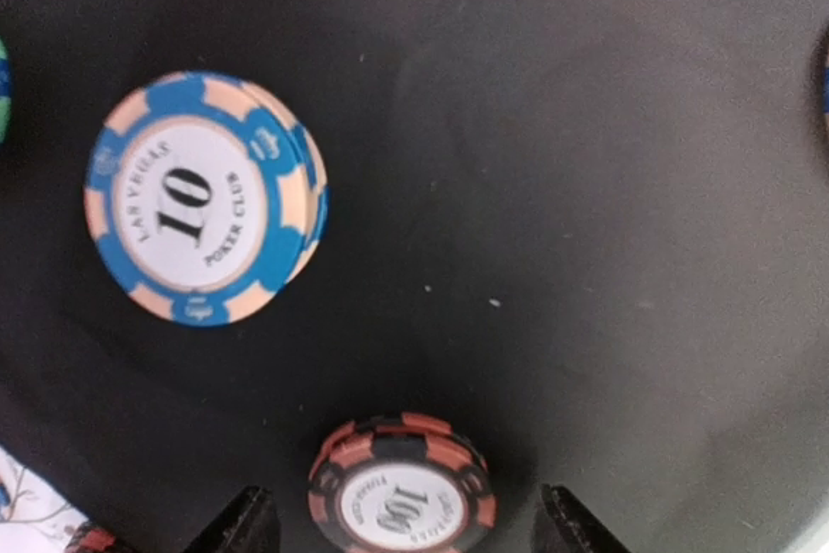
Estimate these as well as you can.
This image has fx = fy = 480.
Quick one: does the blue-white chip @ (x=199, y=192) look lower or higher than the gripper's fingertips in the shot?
In the shot, the blue-white chip @ (x=199, y=192) appears higher than the gripper's fingertips.
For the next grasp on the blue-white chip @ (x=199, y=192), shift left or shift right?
Confirmed: left.
